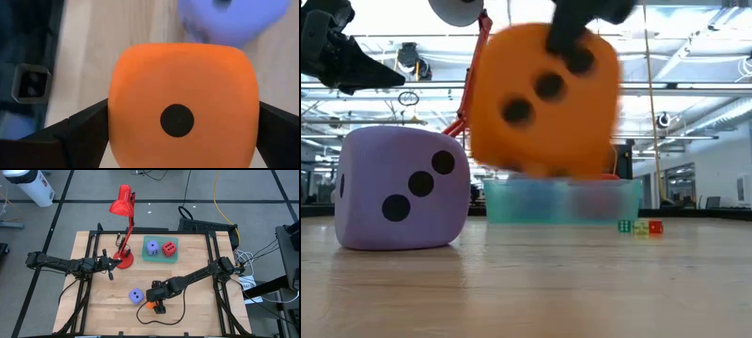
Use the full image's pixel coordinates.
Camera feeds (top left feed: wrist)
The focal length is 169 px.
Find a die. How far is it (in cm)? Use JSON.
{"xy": [183, 104], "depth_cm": 7.6}
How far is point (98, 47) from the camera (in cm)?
24.3
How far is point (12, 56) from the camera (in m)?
0.265
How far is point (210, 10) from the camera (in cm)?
14.2
